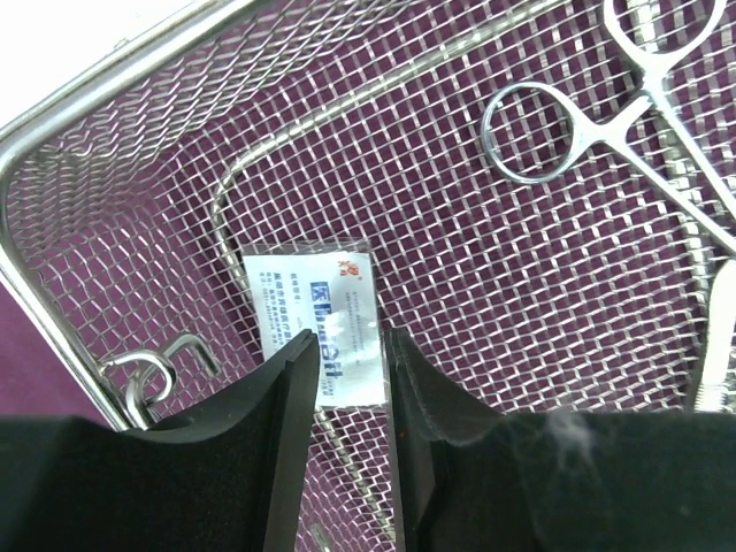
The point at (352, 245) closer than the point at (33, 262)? nope
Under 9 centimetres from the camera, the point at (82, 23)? nope
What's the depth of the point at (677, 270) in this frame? 14.9 centimetres from the camera.
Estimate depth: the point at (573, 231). I'd say 14.9 centimetres.
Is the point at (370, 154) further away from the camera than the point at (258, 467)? yep
